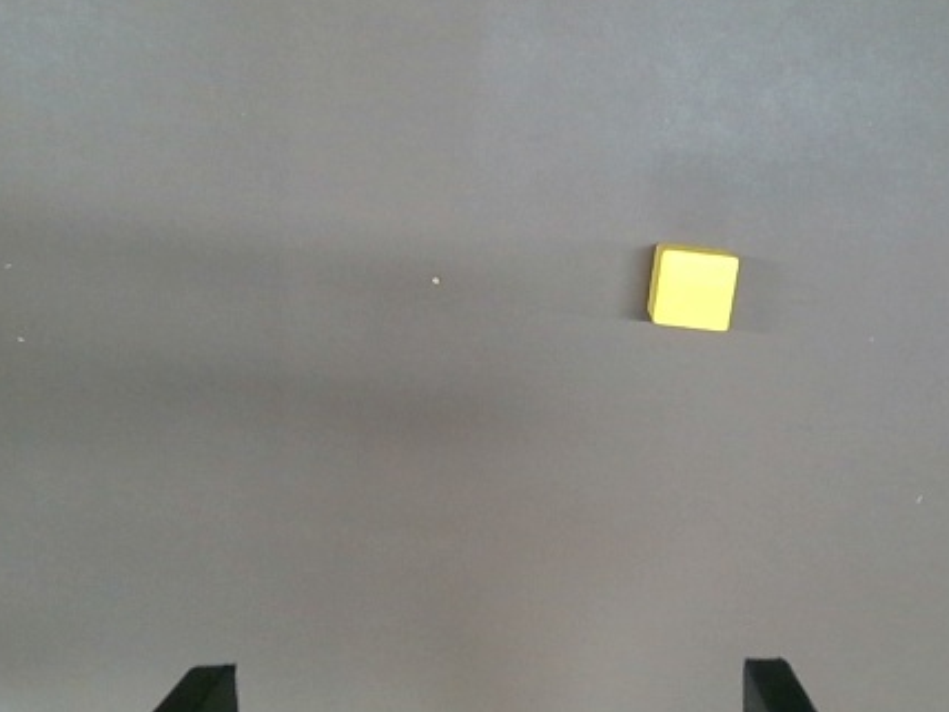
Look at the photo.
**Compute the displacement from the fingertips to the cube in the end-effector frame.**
The arm brings its fingertips to the cube by translating the gripper 4.2 in right, 2.5 in up and 15.8 in forward.

